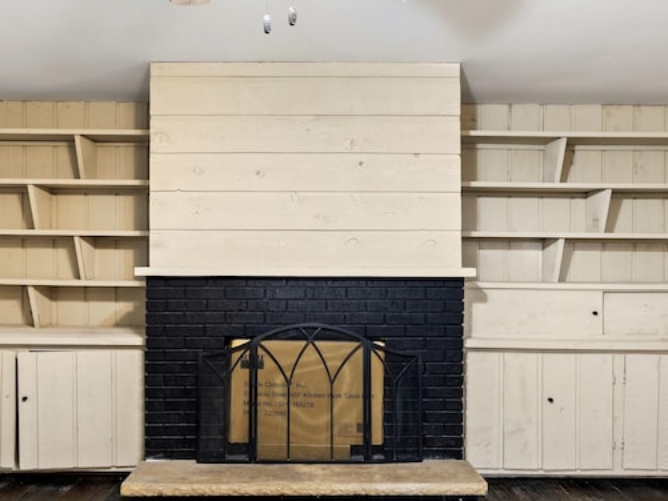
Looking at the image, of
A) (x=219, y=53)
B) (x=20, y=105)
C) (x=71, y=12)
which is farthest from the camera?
(x=20, y=105)

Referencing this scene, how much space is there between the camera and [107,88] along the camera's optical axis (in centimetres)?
374

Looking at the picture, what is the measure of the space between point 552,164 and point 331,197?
1544 millimetres

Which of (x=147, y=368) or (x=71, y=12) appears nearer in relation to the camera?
(x=71, y=12)

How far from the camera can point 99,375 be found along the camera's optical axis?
3.52m

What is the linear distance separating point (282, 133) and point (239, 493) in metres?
1.78

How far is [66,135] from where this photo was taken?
3.83 meters

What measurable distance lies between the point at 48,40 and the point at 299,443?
232 centimetres

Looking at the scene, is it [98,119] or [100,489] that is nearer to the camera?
[100,489]

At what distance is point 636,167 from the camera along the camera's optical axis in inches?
165

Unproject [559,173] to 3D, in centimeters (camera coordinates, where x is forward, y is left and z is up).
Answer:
(391, -135, 46)

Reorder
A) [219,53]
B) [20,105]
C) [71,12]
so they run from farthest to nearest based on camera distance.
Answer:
[20,105] > [219,53] > [71,12]

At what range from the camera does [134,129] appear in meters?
3.89

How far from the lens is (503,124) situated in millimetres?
4128

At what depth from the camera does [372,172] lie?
10.9 ft

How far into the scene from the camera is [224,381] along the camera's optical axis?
3.29 m

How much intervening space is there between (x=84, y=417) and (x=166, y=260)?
41.5 inches

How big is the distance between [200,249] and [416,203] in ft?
3.74

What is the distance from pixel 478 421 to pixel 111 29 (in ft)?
9.13

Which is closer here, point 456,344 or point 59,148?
point 456,344

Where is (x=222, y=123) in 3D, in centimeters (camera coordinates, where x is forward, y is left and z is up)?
(331, 58, 66)

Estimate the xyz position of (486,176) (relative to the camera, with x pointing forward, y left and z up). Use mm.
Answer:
(4133, -969, 473)

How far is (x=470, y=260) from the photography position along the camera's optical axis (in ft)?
13.4
